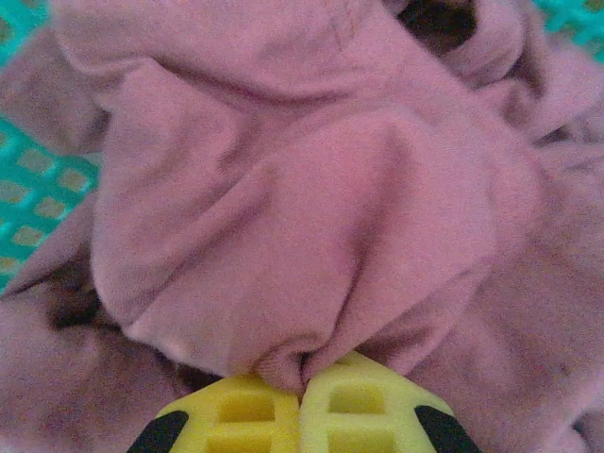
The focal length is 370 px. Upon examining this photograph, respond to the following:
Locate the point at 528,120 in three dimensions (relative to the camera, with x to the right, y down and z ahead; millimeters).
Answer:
(77, -36, 122)

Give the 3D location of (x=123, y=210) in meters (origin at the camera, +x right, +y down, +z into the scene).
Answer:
(-0.040, -0.004, 0.084)

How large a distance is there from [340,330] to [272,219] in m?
0.027

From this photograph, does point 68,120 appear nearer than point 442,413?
No

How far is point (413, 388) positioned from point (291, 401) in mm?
23

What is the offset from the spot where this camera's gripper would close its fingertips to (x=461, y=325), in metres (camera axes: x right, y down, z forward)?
(0.044, -0.008, 0.008)

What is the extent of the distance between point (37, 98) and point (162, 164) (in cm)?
4.1

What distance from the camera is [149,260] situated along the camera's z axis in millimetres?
83

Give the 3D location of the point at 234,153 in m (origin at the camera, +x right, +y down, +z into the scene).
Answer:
(-0.015, -0.018, 0.089)

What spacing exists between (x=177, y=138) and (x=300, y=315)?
48 millimetres

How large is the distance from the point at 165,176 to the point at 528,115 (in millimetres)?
116

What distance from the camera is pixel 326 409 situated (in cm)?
6.4

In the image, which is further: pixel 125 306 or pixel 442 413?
pixel 125 306

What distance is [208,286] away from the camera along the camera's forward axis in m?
0.082

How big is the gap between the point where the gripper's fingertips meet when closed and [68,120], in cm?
8.9

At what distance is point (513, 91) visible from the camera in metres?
0.123

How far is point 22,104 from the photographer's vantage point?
0.304 feet

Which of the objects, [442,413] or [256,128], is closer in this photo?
[442,413]

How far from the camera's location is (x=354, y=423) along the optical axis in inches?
2.33

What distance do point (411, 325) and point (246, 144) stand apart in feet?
0.194

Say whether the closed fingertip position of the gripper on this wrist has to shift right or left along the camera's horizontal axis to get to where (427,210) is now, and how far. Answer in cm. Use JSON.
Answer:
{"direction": "right", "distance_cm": 2.6}

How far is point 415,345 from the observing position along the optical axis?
0.089 meters

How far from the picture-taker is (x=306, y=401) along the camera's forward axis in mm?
66

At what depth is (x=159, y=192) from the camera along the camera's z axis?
85mm
